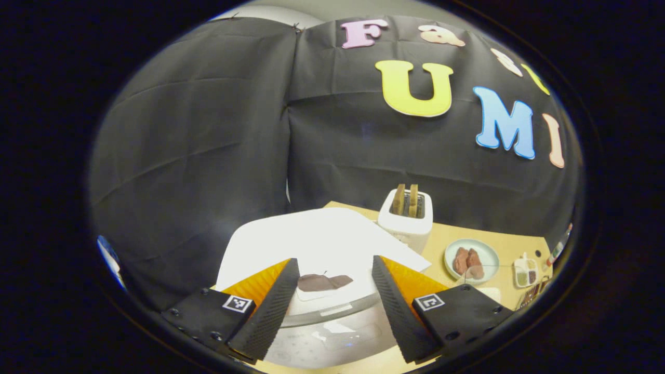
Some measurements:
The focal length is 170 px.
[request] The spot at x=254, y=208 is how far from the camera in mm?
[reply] 833
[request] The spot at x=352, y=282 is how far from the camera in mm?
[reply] 127
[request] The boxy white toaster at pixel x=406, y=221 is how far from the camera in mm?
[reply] 349
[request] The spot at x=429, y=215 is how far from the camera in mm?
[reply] 362
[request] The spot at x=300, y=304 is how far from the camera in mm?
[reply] 101
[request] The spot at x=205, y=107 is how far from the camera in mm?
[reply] 480
